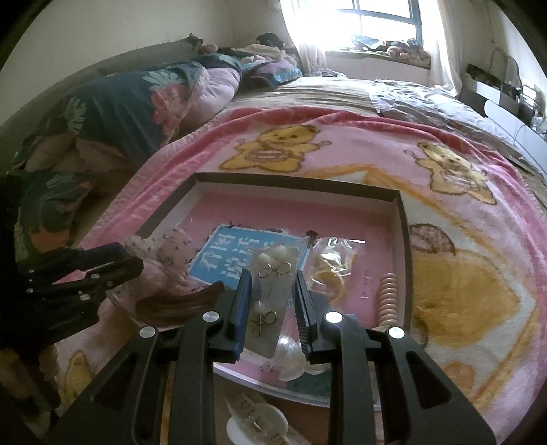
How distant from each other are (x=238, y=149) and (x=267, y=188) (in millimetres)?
198

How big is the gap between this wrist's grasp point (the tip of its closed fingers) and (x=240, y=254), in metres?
0.10

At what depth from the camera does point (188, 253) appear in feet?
0.75

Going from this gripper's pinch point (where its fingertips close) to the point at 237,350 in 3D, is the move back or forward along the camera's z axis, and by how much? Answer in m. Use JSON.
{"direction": "back", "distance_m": 0.067}

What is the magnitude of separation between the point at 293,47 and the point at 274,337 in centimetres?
264.9

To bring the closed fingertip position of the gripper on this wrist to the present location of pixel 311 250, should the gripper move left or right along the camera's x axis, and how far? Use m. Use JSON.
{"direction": "right", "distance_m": 0.042}

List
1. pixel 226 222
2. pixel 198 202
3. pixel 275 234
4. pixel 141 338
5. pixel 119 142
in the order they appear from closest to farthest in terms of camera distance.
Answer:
pixel 141 338, pixel 275 234, pixel 226 222, pixel 198 202, pixel 119 142

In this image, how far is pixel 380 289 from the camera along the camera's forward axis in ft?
0.56

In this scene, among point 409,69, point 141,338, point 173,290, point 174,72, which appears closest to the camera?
point 141,338

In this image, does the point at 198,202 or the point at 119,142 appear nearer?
the point at 198,202

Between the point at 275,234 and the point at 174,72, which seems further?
the point at 174,72

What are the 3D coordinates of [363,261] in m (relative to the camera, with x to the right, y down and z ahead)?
(0.094, 0.038, 0.198)

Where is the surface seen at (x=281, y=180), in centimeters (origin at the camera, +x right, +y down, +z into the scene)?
(1.3, -5.8, 27.3)

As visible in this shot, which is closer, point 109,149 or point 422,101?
point 109,149

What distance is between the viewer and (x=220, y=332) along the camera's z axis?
6.9cm

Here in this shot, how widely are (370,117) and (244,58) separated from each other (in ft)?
5.06

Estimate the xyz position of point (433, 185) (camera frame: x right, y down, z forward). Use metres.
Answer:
(0.266, -0.064, 0.265)

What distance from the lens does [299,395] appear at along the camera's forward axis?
0.388 ft

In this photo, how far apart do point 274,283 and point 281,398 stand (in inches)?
3.02

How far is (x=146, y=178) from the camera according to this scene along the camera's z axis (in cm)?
40.7

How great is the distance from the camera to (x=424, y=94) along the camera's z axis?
78.5 centimetres

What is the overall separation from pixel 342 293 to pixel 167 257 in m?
0.18

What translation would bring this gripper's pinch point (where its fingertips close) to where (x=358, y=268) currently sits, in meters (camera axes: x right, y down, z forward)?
(0.086, 0.007, 0.065)

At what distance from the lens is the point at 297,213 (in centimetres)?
26.4

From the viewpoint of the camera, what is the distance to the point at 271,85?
95.5cm

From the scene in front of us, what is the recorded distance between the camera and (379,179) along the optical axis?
293 millimetres
